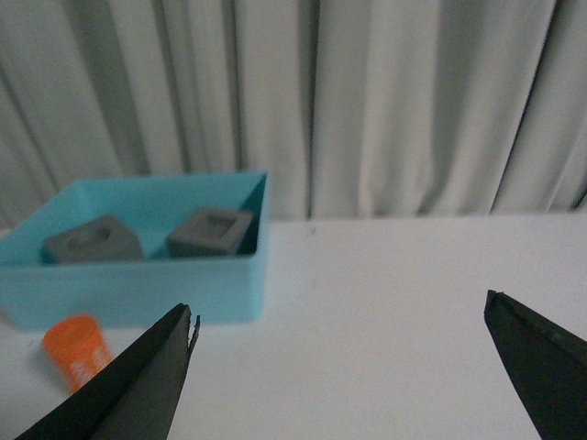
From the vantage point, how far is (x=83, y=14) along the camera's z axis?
1.599 feet

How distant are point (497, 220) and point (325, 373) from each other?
40.5 centimetres

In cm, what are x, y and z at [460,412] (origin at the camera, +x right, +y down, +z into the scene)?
(15.3, 17.2, 33.2)

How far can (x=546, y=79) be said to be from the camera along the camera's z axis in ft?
1.626

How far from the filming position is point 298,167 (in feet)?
1.947

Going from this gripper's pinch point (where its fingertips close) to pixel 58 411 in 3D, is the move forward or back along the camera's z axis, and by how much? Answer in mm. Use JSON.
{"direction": "back", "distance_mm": 36}

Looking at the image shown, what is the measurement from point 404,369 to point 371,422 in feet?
0.221

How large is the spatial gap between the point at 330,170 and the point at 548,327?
52.0cm

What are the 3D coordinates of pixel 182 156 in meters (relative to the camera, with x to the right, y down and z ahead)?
(-0.179, -0.110, 0.587)

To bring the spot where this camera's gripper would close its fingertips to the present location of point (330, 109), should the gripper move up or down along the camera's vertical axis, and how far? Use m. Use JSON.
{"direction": "up", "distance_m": 0.188}

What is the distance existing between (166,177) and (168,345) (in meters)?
0.530

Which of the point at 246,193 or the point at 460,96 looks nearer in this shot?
the point at 460,96

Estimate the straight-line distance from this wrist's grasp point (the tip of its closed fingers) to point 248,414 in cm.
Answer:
28.7

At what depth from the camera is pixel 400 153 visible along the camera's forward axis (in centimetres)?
57.5

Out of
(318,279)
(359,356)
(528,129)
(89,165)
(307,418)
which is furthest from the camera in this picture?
(89,165)

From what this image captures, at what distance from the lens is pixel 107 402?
0.065 metres

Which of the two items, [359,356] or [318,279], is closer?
[359,356]

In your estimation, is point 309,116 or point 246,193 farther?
point 246,193

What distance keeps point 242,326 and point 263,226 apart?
0.119 metres

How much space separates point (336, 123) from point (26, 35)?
1.409 ft

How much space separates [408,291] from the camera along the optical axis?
467mm

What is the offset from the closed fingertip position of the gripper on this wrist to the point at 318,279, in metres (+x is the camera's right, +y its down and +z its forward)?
(0.025, 0.051, 0.391)

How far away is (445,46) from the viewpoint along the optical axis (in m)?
0.485

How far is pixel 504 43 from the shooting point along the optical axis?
18.45 inches

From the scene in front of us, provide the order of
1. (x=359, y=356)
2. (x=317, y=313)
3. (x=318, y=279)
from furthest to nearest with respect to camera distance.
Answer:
(x=318, y=279), (x=317, y=313), (x=359, y=356)

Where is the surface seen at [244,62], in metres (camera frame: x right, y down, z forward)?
(-0.066, -0.217, 0.487)

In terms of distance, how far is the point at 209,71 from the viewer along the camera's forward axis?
1.620 ft
